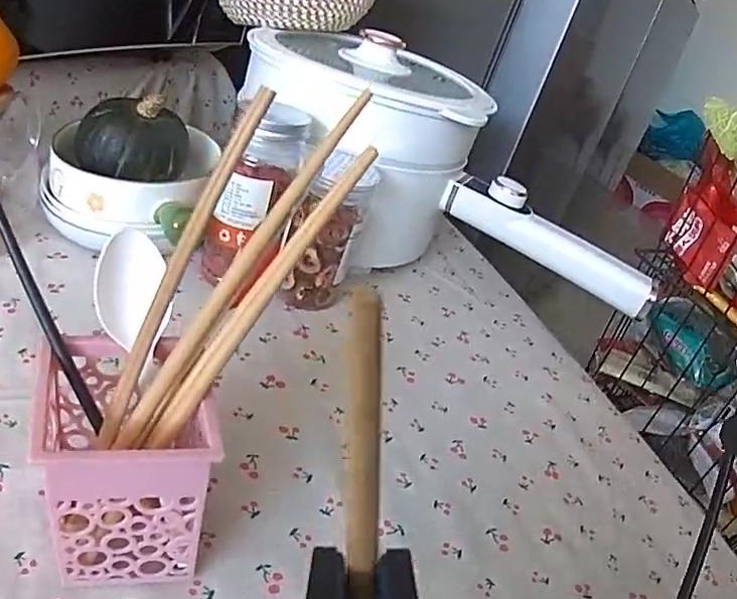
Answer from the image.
the pink holder seen at [126, 474] depth from viewpoint - 8.6 inches.
distance camera to the long handle seen at [549, 243] - 21.0 inches.
the white spoon seen at [131, 283] distance from viewpoint - 10.3 inches.
nearer the camera, the black chopstick seen at [25, 273] or the spot at pixel [411, 472] - The black chopstick seen at [25, 273].
larger camera distance the squash seen at [131, 162] or the spot at pixel [339, 46] - The spot at pixel [339, 46].
the squash seen at [131, 162] distance from the white spoon seen at [131, 283] - 9.4 inches.
distance from camera to the spot at pixel [407, 306] - 21.9 inches.
